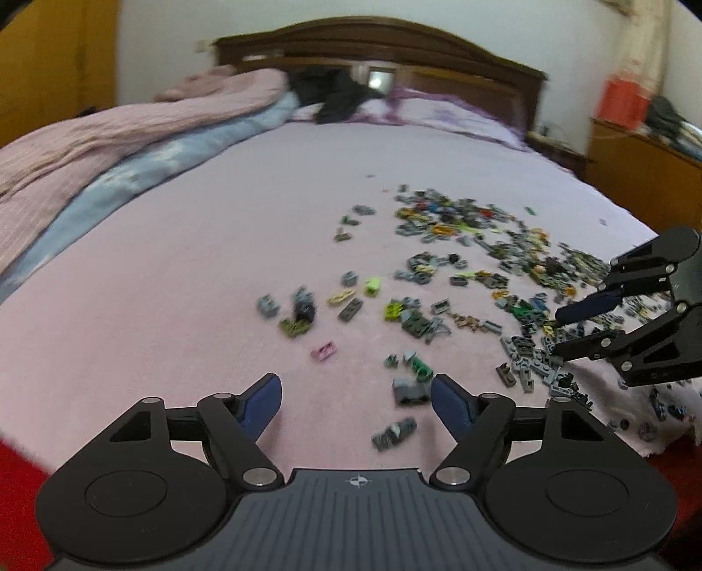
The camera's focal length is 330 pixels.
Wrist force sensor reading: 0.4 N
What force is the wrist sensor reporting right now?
The wrist force sensor is reporting 0.4 N.
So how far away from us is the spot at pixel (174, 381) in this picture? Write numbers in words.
Eighteen centimetres.
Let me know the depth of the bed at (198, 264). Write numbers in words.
Twenty-nine centimetres.
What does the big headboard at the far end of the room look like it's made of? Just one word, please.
Wood
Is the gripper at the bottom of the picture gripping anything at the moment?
No, its two fingers are spread apart with nothing gripped between them.
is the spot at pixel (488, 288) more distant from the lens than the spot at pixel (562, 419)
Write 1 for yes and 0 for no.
1
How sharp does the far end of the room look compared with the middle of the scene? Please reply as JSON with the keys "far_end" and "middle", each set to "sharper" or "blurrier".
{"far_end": "blurrier", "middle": "sharper"}
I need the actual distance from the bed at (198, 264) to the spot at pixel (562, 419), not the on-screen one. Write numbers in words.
Thirty-one centimetres.
